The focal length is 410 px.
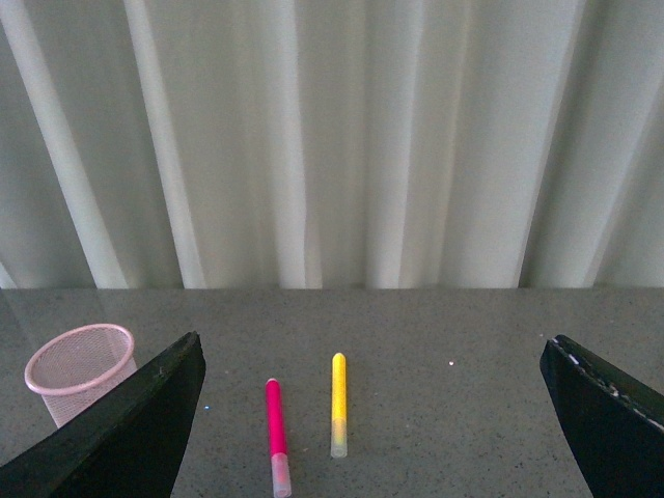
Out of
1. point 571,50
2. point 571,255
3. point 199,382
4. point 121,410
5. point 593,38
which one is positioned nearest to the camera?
point 121,410

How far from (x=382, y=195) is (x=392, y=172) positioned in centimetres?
3.9

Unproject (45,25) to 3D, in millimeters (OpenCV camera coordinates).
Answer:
(-326, -260, 466)

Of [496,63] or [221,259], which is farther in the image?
[221,259]

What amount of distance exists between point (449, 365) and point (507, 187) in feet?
0.848

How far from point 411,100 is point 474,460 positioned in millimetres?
408

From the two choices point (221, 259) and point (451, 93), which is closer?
point (451, 93)

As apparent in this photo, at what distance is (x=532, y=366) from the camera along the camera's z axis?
0.494 metres

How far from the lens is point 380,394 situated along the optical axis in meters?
0.460

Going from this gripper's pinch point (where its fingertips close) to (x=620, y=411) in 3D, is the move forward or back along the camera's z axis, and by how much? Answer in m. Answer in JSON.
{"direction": "back", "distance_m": 0.026}

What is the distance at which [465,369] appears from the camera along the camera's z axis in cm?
49.0

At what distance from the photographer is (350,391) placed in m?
0.463

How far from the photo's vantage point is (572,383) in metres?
0.087

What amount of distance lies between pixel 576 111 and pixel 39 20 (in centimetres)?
66.2

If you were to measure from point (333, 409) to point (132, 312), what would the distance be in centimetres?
35.0

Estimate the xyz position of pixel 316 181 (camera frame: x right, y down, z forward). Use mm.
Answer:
(-21, -102, 579)

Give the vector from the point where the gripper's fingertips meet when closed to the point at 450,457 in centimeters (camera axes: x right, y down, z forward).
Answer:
(10.5, 17.2, 29.2)

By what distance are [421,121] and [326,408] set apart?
1.209 ft

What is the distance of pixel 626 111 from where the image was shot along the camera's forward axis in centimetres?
51.1

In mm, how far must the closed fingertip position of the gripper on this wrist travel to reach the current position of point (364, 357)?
427

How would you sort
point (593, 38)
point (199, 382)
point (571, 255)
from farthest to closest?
point (571, 255) → point (593, 38) → point (199, 382)

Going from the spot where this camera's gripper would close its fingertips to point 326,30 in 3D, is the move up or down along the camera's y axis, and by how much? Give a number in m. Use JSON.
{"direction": "up", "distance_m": 0.292}

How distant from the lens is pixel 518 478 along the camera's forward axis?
372 millimetres

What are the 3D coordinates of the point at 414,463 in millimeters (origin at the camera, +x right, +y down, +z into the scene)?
(77, 197, 387)

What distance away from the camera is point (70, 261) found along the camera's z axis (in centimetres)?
69.1

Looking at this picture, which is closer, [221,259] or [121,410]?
[121,410]

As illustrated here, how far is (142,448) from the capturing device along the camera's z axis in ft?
0.246
